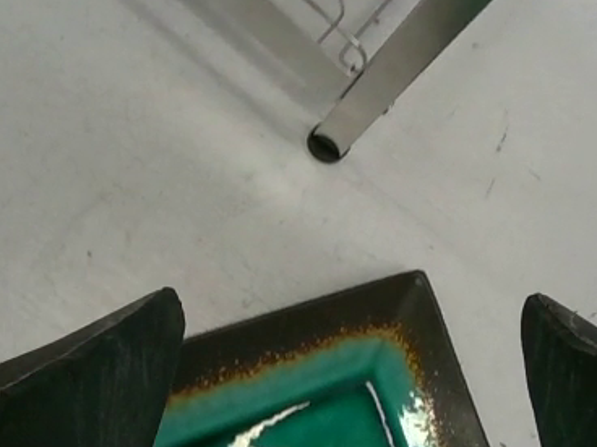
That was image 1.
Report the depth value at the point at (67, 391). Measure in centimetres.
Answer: approx. 9.8 cm
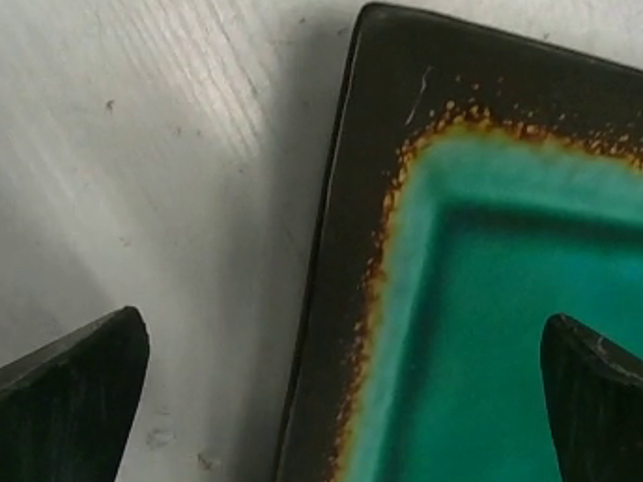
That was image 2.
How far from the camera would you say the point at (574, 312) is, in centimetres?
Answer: approx. 21.9 cm
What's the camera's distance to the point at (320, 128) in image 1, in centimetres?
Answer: approx. 34.6 cm
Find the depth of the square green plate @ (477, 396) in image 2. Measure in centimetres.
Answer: approx. 21.3 cm
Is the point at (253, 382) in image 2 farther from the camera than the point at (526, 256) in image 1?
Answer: no
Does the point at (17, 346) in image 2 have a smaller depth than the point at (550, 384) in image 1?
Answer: no
